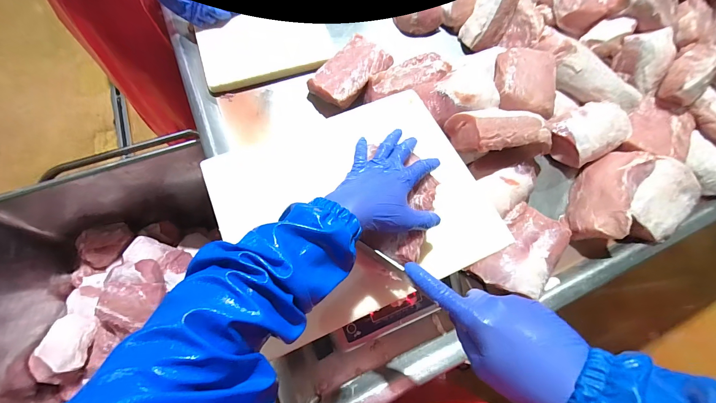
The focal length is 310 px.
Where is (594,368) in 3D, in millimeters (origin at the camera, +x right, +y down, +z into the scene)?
(173, 122, 225)

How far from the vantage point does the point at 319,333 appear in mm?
377

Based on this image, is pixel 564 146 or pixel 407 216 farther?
pixel 564 146

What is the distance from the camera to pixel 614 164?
1.933 feet

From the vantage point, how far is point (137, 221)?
3.224 feet

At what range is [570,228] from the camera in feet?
1.894

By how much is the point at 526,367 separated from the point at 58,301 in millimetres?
1153

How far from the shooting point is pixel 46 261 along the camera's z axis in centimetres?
84.2

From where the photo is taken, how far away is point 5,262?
0.741m

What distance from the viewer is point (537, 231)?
21.66 inches

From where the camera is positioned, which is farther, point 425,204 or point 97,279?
point 97,279

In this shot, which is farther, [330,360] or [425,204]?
[330,360]

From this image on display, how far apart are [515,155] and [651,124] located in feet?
1.024

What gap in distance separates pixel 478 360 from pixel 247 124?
58.9 cm

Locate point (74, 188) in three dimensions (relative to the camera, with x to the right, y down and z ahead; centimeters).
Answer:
(-87.3, -4.0, 94.5)

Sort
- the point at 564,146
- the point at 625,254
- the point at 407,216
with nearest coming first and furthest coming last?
1. the point at 407,216
2. the point at 625,254
3. the point at 564,146

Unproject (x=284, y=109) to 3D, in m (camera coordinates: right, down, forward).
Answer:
(-0.162, -0.203, 0.676)

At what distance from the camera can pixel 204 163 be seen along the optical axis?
469 mm

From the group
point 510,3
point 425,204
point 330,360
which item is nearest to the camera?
point 425,204

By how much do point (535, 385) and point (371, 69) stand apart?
61.7cm

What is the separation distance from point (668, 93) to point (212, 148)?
946 mm

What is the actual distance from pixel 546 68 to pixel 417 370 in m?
0.618

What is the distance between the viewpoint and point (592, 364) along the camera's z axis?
228 mm
